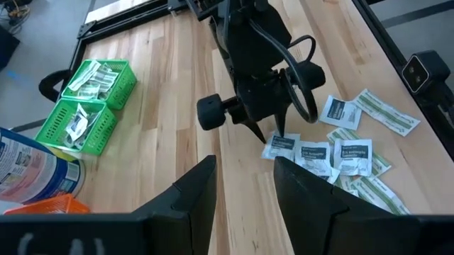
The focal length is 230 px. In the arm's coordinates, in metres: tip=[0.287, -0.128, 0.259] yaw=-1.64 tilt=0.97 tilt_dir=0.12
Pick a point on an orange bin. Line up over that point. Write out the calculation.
Orange bin: at (62, 204)
Where the gripper would land: (283, 243)
Offset right in the image ~ -0.375 m
Offset up in the image ~ 0.068 m
Image right, in the arm's axes = (cos(yaw), sin(yaw)) = (cos(-1.64), sin(-1.64)) = (-0.069, -0.998)
Image up, in the arm's axes = (-sin(yaw), cos(yaw)) = (0.998, -0.069)
Move = offset right * image right + offset up * image up = -0.375 * (-0.069, -0.998) + 0.068 * (0.998, -0.069) = (0.094, 0.370) m
New position = tip + move = (0.287, -0.128) + (0.094, 0.370) = (0.381, 0.242) m
Distance to move = sqrt(0.094**2 + 0.370**2) = 0.382 m
Lined up before the move (within 0.02 m)? 0.382 >= 0.02, so no
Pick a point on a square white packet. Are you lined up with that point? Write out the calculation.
Square white packet: at (352, 149)
Where the gripper would land: (283, 243)
Offset right in the image ~ 0.115 m
Offset up in the image ~ 0.118 m
Image right, in the arm's axes = (cos(yaw), sin(yaw)) = (cos(-1.64), sin(-1.64)) = (-0.069, -0.998)
Image up, in the arm's axes = (-sin(yaw), cos(yaw)) = (0.998, -0.069)
Move = offset right * image right + offset up * image up = 0.115 * (-0.069, -0.998) + 0.118 * (0.998, -0.069) = (0.110, -0.123) m
New position = tip + move = (0.287, -0.128) + (0.110, -0.123) = (0.397, -0.251) m
Distance to move = sqrt(0.110**2 + (-0.123)**2) = 0.165 m
Lined up (within 0.02 m)? 0.165 >= 0.02, so no
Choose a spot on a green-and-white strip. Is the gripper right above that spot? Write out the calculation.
Green-and-white strip: at (401, 122)
Where the gripper would land: (283, 243)
Offset right in the image ~ 0.192 m
Offset up in the image ~ 0.152 m
Image right, in the arm's axes = (cos(yaw), sin(yaw)) = (cos(-1.64), sin(-1.64)) = (-0.069, -0.998)
Image up, in the arm's axes = (-sin(yaw), cos(yaw)) = (0.998, -0.069)
Move = offset right * image right + offset up * image up = 0.192 * (-0.069, -0.998) + 0.152 * (0.998, -0.069) = (0.138, -0.202) m
New position = tip + move = (0.287, -0.128) + (0.138, -0.202) = (0.425, -0.330) m
Distance to move = sqrt(0.138**2 + (-0.202)**2) = 0.245 m
Lined up (within 0.02 m)? 0.245 >= 0.02, so no
